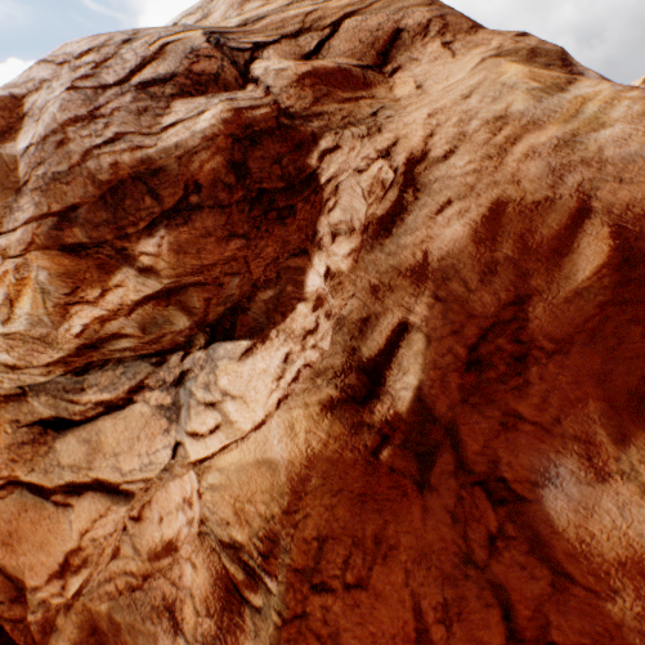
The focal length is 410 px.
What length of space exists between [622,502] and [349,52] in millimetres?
12442

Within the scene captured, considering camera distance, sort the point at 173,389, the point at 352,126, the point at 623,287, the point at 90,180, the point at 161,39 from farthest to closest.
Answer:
the point at 161,39 → the point at 90,180 → the point at 352,126 → the point at 173,389 → the point at 623,287

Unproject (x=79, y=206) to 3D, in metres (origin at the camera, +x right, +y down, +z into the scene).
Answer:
(-5.99, -2.89, 10.31)

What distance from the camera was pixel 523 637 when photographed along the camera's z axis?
652 cm

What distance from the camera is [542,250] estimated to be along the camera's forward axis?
6.61 metres

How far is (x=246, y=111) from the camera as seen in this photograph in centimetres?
937

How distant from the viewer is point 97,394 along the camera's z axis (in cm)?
917

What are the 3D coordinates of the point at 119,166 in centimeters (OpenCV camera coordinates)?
(-472, -365, 962)

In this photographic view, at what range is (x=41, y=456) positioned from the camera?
29.8ft

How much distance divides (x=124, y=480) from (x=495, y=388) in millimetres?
7073

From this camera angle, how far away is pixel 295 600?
6.48 metres

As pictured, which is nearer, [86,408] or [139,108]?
[86,408]

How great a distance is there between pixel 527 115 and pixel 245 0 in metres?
13.1

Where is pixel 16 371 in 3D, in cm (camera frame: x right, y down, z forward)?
(-692, 108, 976)

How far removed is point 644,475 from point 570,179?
15.9 feet

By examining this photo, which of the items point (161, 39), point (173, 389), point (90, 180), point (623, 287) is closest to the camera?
point (623, 287)

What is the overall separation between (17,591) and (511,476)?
10.1 meters

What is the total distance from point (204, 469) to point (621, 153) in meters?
8.68

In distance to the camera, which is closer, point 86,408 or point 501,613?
point 501,613

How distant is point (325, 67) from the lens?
1059 cm

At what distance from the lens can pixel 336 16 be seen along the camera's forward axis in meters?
12.2

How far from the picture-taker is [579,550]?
21.2 ft
